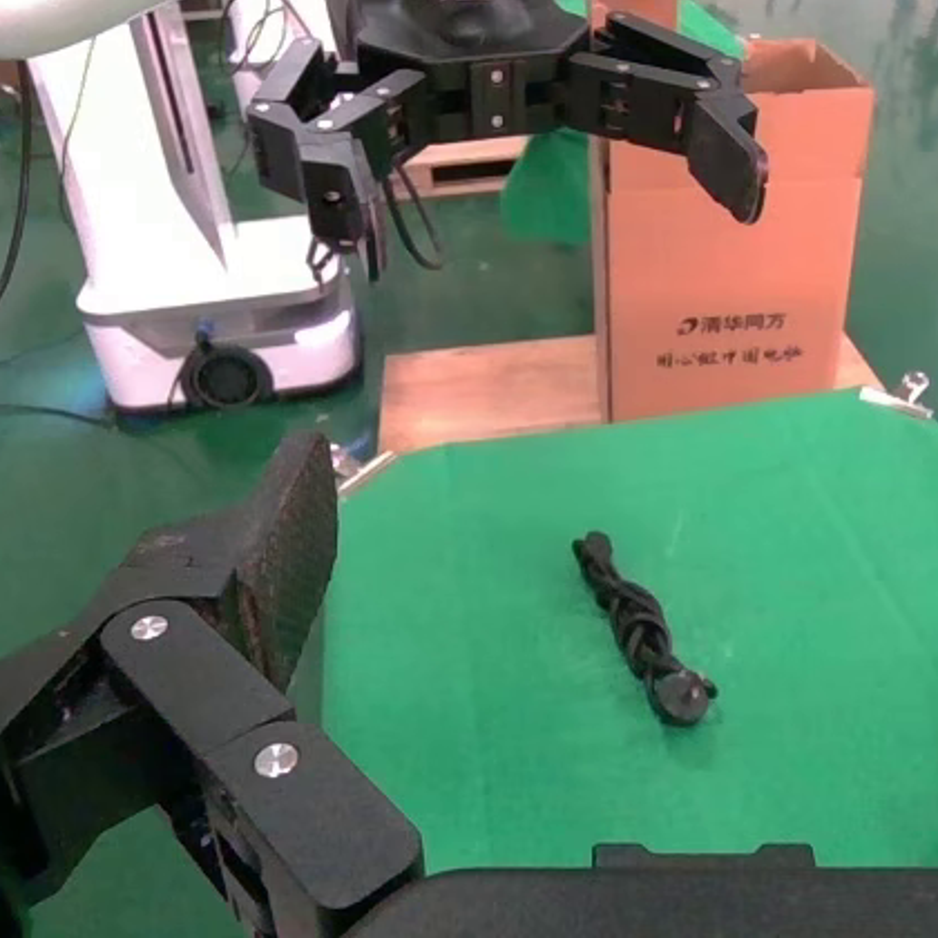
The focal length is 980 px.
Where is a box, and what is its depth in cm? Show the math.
Location: (724, 291)
Edge pixels: (592, 234), (856, 223)
Span in the image = sqrt((856 - 592)^2 + (234 - 223)^2) = 264 px
Real span ≈ 41.3 cm
Depth = focal length * real span / span in the image = 980 * 41.3 / 264 = 153.3 cm
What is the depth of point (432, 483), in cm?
90.6
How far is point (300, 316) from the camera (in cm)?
221.6
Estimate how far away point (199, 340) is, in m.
2.147
